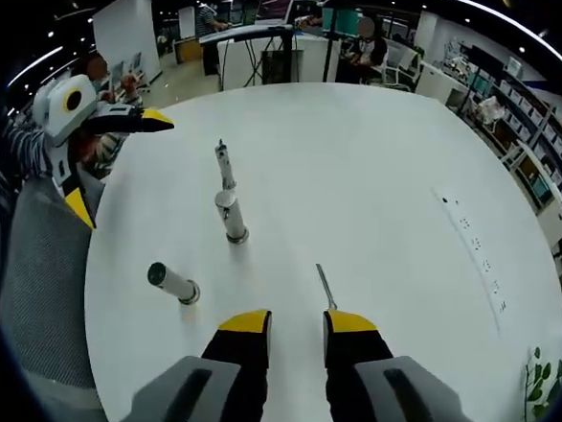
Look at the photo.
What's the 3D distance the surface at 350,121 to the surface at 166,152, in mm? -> 370 millimeters.
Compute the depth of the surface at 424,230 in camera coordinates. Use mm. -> 229 millimeters.
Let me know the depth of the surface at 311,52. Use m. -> 1.475 meters.
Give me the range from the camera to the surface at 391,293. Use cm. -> 18.3 centimeters.
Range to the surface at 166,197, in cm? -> 25.7 centimeters.
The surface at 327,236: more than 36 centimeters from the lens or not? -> No.
